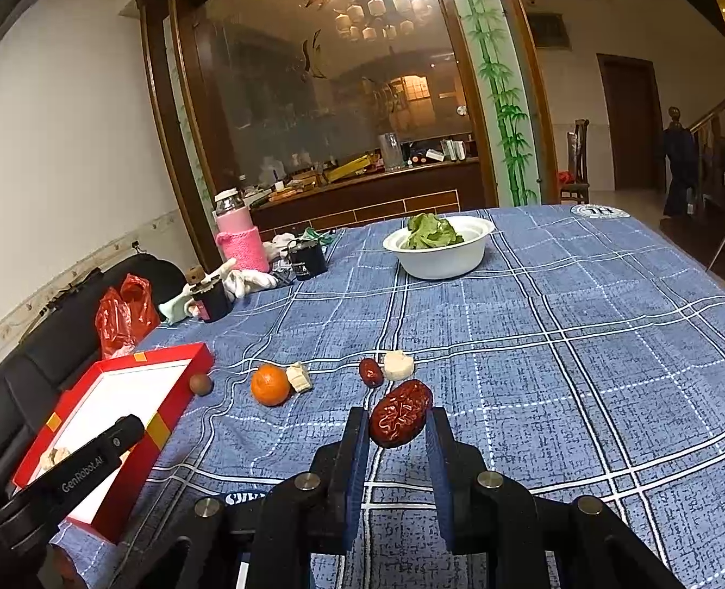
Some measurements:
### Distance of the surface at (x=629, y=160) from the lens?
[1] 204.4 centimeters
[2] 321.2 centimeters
[2]

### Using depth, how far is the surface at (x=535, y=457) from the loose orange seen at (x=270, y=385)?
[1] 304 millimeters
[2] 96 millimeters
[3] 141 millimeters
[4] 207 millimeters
[4]

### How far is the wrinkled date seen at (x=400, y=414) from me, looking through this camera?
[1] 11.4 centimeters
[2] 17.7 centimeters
[1]

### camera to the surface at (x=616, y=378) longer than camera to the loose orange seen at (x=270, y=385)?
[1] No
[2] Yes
[1]

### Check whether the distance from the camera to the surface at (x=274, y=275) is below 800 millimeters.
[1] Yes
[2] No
[1]

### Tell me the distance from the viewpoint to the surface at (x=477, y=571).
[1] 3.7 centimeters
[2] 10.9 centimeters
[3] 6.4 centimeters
[2]

